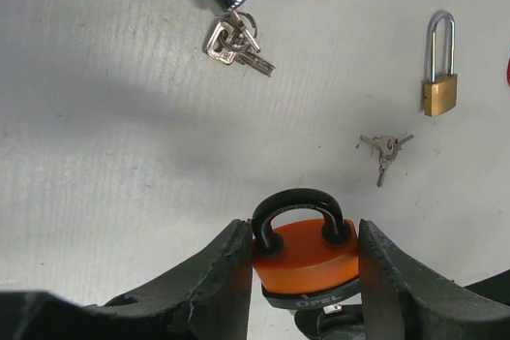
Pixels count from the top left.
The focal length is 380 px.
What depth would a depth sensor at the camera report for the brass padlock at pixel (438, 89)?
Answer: 284 millimetres
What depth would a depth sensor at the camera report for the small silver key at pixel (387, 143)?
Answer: 287 millimetres
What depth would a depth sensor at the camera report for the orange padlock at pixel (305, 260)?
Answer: 141 millimetres
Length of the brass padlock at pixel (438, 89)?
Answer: 74 millimetres
